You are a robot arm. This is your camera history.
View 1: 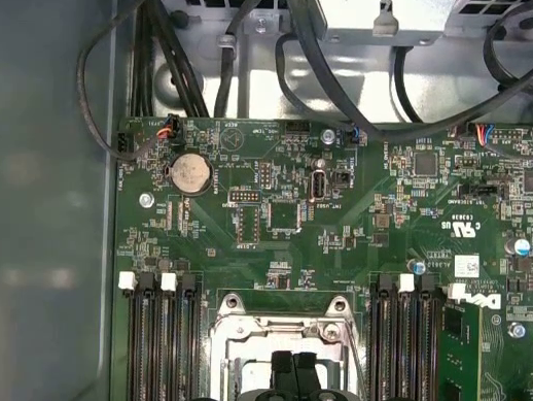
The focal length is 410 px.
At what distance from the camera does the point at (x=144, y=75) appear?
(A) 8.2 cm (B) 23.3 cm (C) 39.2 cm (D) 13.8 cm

B

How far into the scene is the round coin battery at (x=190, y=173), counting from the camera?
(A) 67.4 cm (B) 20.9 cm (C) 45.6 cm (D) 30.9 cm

B

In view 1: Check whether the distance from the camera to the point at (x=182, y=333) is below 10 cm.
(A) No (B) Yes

A

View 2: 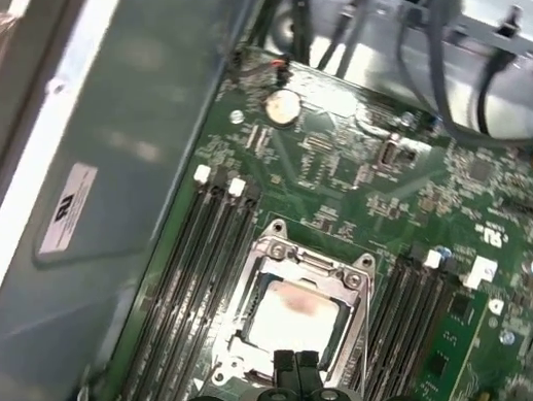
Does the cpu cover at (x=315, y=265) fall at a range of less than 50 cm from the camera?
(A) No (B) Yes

B

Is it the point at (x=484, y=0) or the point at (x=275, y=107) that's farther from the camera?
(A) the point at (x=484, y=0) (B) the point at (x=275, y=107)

B

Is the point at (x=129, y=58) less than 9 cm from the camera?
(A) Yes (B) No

B

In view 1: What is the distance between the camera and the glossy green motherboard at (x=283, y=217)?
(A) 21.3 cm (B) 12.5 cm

A

